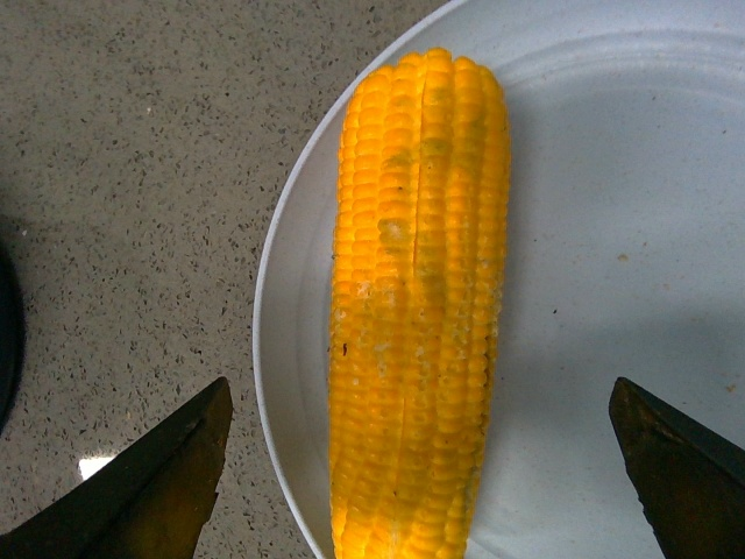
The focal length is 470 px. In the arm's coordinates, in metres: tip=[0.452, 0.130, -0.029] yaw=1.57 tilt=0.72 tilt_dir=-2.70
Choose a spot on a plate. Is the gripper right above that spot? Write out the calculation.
Plate: at (624, 284)
Where the gripper would land: (427, 382)
Offset right in the image ≈ 0.051 m
Offset up in the image ≈ 0.028 m
Image right, in the arm's axes = (cos(yaw), sin(yaw)) = (cos(1.57), sin(1.57)) = (0.001, 1.000)
Image up, in the arm's axes = (-sin(yaw), cos(yaw)) = (-1.000, 0.001)
Move = offset right × image right + offset up × image up = 0.051 × (0.001, 1.000) + 0.028 × (-1.000, 0.001) = (-0.028, 0.051) m
New position = tip + move = (0.452, 0.130) + (-0.028, 0.051) = (0.424, 0.181) m
Length of the move = √((-0.028)² + 0.051²) = 0.058 m
Lined up (within 0.02 m)? 0.058 ≥ 0.02, so no
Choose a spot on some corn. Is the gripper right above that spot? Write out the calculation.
Corn: at (420, 232)
Where the gripper would land: (427, 382)
Offset right in the image ≈ -0.001 m
Offset up in the image ≈ 0.037 m
Image right, in the arm's axes = (cos(yaw), sin(yaw)) = (cos(1.57), sin(1.57)) = (0.001, 1.000)
Image up, in the arm's axes = (-sin(yaw), cos(yaw)) = (-1.000, 0.001)
Move = offset right × image right + offset up × image up = -0.001 × (0.001, 1.000) + 0.037 × (-1.000, 0.001) = (-0.037, -0.001) m
New position = tip + move = (0.452, 0.130) + (-0.037, -0.001) = (0.415, 0.129) m
Length of the move = √((-0.037)² + (-0.001)²) = 0.037 m
Lined up (within 0.02 m)? 0.037 ≥ 0.02, so no
